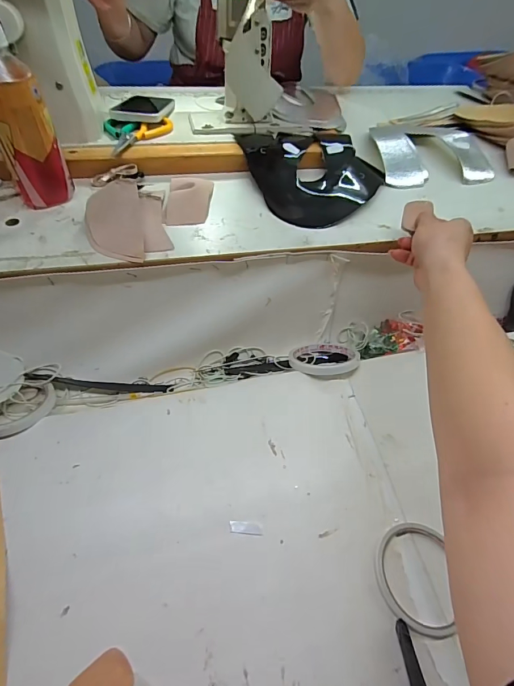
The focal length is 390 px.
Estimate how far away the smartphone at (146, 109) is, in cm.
67.5
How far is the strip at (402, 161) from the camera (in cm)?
62.3
